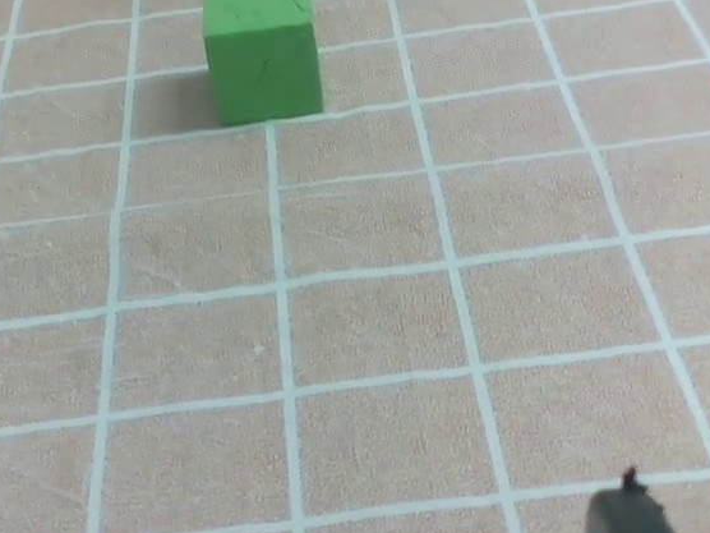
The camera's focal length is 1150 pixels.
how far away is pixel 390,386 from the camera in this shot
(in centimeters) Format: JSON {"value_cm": 29.3}
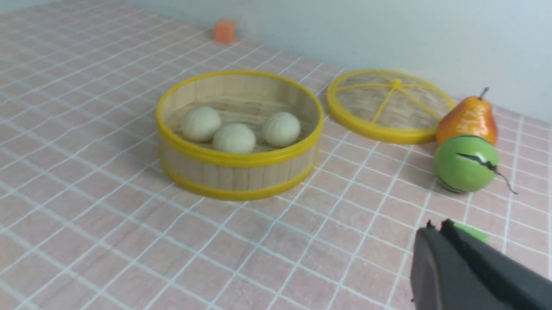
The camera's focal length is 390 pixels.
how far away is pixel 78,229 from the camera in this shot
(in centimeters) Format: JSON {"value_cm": 41.4}
